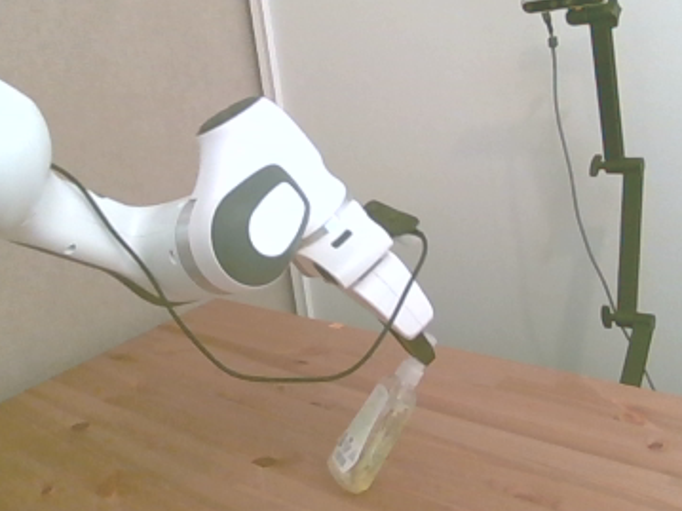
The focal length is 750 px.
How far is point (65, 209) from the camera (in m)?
0.62
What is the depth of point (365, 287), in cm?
67.3
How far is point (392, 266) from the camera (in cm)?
67.7
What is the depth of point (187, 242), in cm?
63.0
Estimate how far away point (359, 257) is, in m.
0.67
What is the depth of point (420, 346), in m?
0.80
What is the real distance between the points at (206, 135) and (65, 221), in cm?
14.1
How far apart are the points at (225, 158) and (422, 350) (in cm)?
31.4
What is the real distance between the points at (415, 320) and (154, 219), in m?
0.26
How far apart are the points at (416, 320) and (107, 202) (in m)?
0.30
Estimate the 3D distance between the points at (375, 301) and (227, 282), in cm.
13.6
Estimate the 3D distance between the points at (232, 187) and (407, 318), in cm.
20.0
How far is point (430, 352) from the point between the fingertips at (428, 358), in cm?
1.5
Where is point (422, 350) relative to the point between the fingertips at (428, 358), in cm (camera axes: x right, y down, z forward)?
-0.9, -1.2, -1.9
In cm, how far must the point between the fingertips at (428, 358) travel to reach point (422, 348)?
2.6
